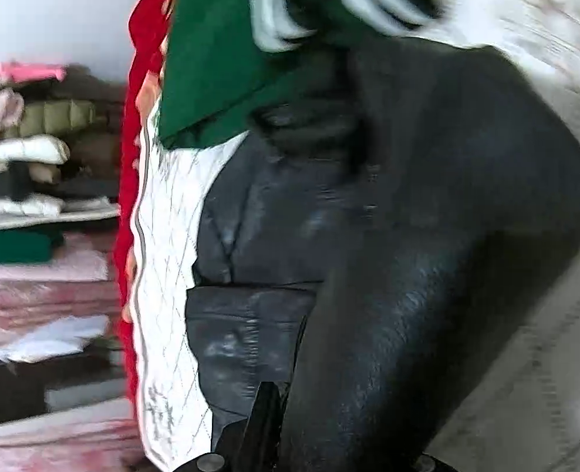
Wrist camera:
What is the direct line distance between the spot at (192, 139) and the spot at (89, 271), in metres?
about 1.58 m

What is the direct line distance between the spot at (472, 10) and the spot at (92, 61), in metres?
about 1.72 m

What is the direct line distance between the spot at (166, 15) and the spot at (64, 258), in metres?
about 1.31 m

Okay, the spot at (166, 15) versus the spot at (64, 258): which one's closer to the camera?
the spot at (166, 15)

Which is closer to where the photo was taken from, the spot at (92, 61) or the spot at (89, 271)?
the spot at (92, 61)

